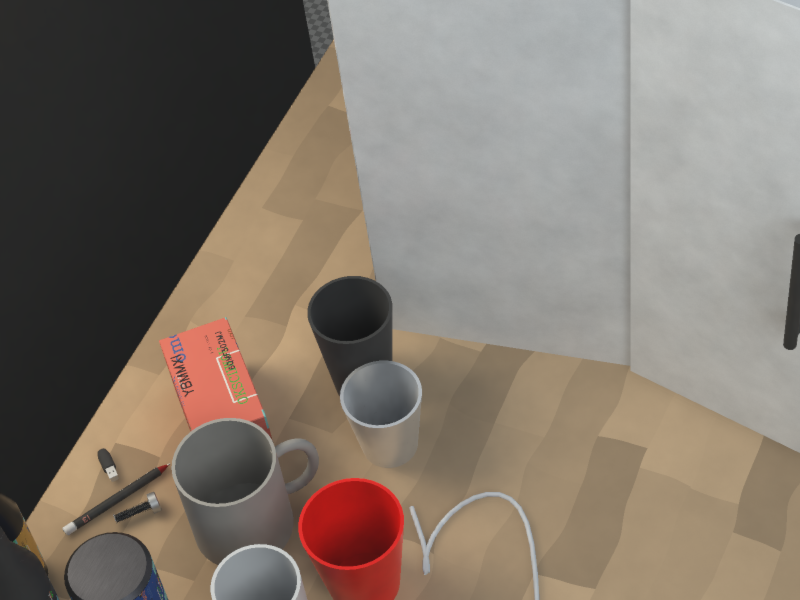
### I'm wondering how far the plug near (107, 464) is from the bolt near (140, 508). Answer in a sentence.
The straight-line distance between the bolt near (140, 508) and the plug near (107, 464) is 0.06 m.

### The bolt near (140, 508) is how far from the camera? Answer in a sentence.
The z-distance from the camera to the bolt near (140, 508) is 1.69 m.

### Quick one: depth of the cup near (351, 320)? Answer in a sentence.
Looking through the camera, the cup near (351, 320) is about 1.74 m away.

